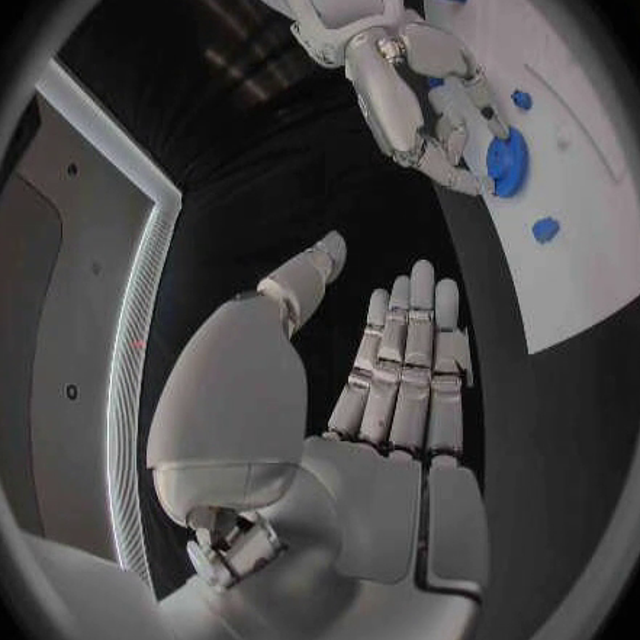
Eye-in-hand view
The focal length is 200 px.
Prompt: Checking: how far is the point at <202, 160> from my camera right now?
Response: approx. 1.308 m

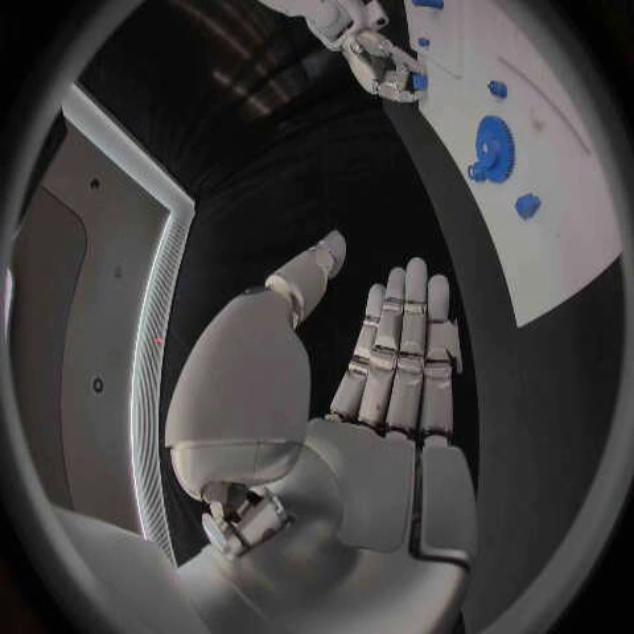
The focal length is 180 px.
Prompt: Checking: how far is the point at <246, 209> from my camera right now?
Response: approx. 1.078 m

